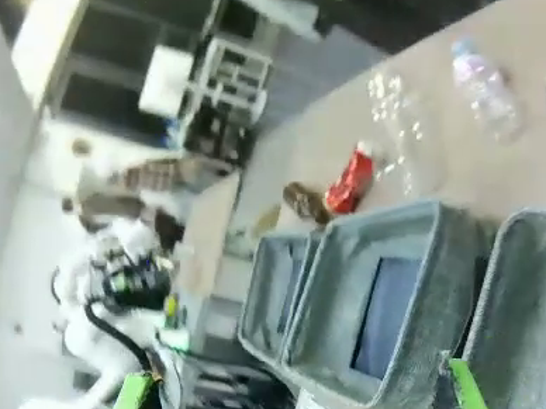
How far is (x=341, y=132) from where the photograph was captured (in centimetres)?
100.7

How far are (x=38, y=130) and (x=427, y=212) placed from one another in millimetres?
5842

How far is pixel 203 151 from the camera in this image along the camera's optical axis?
6.879m

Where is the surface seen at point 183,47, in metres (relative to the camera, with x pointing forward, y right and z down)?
(5.706, -1.032, -1.843)

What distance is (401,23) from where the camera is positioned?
125.5 cm

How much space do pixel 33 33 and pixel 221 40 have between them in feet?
7.565

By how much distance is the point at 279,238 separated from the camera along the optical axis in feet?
3.242

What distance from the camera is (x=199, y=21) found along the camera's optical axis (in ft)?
18.071

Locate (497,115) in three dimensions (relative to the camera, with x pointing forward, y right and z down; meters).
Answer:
(0.559, 0.263, -0.109)

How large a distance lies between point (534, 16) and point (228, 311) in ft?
8.500

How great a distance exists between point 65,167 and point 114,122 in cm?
83.8

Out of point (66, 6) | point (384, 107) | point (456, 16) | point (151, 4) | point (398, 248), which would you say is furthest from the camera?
point (151, 4)

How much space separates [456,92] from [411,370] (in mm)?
400

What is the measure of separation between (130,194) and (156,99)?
1223 millimetres

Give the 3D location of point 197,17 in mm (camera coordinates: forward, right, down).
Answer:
(5461, -842, -2114)

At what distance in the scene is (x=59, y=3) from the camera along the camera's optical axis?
14.704 feet

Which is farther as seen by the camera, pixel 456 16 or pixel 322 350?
pixel 456 16

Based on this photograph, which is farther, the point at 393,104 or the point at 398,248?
the point at 393,104

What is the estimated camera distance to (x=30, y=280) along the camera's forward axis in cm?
509.2

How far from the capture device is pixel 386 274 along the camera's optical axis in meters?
0.691

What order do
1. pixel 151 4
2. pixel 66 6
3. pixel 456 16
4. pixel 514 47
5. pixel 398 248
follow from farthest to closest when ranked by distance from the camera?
pixel 151 4, pixel 66 6, pixel 456 16, pixel 398 248, pixel 514 47

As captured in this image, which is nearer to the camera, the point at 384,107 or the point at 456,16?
the point at 384,107

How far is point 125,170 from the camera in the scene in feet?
19.540
